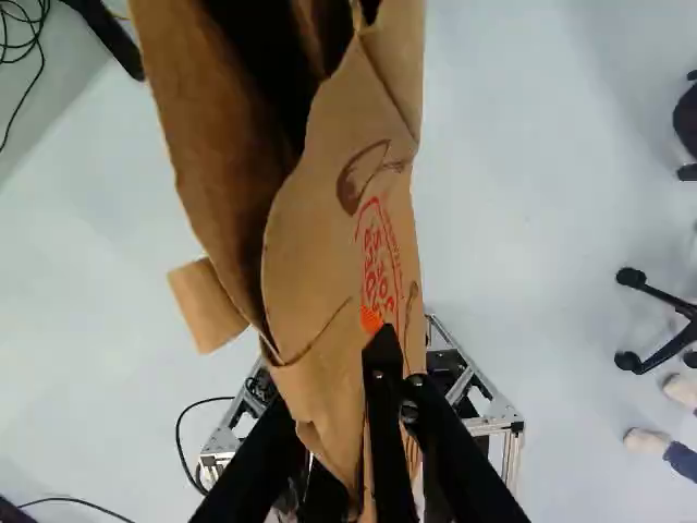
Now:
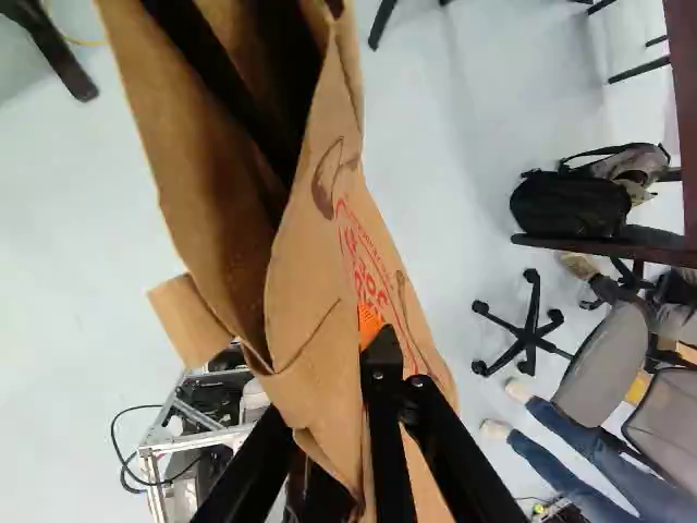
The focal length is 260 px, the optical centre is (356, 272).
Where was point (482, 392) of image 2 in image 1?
[630, 394]
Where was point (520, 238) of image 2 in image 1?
[690, 171]
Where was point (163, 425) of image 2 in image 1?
[231, 425]
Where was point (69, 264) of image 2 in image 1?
[155, 252]
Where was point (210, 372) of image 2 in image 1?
hidden
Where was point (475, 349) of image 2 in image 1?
[621, 336]
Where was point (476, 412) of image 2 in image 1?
[618, 419]
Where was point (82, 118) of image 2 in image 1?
[145, 99]
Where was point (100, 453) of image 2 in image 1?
[201, 433]
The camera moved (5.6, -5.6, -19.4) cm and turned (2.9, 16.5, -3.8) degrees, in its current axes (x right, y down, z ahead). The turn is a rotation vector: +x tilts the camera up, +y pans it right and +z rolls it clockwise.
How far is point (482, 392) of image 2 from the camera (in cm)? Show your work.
Match in image 1: (630, 394)
Lens distortion: too large to triangulate
Estimated depth: about 163.1 cm
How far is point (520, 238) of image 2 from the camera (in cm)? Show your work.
Match in image 1: (690, 171)
Lens distortion: too large to triangulate
Estimated depth: about 141.6 cm
